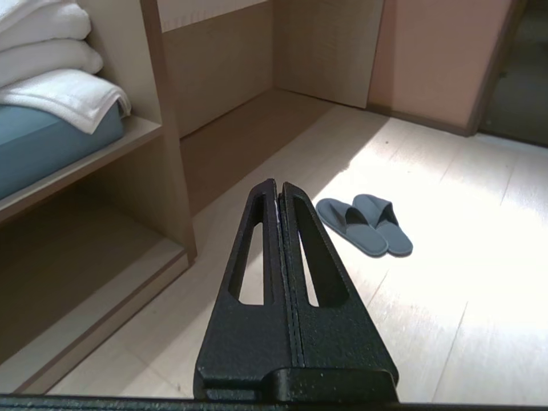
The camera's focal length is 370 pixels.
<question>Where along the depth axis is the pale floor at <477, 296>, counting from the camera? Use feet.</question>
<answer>3.2 ft</answer>
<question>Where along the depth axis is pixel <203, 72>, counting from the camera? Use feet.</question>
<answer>5.0 ft</answer>
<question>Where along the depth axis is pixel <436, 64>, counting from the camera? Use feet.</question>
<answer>5.0 ft</answer>
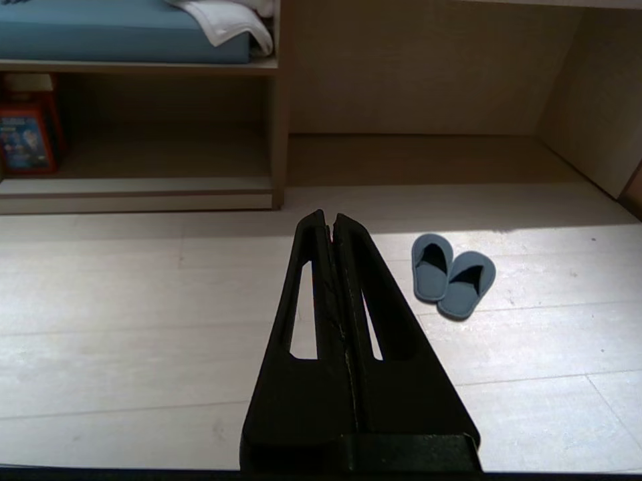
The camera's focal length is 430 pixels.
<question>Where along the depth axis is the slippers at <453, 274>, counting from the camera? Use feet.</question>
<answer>3.7 ft</answer>
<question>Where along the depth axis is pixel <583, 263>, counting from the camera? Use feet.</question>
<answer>4.1 ft</answer>
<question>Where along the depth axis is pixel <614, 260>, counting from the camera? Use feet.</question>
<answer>4.2 ft</answer>
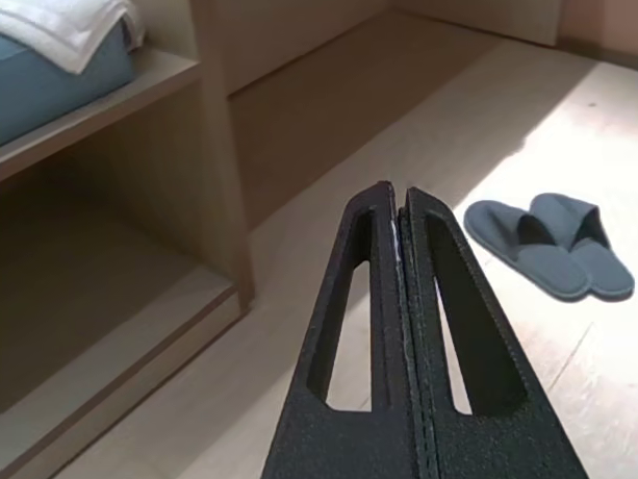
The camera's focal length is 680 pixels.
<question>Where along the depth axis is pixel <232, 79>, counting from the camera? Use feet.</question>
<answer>5.2 ft</answer>
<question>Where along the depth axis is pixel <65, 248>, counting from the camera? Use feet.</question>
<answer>3.6 ft</answer>
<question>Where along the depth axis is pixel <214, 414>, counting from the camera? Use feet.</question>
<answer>3.1 ft</answer>
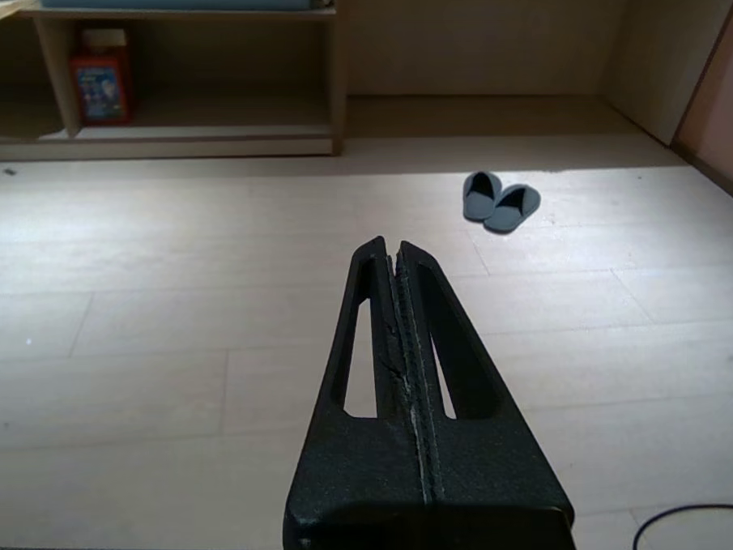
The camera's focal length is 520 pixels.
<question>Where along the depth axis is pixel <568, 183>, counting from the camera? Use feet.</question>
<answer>5.3 ft</answer>
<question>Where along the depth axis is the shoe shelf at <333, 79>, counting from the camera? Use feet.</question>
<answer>5.1 ft</answer>
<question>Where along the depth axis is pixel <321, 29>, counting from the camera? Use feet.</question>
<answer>6.0 ft</answer>
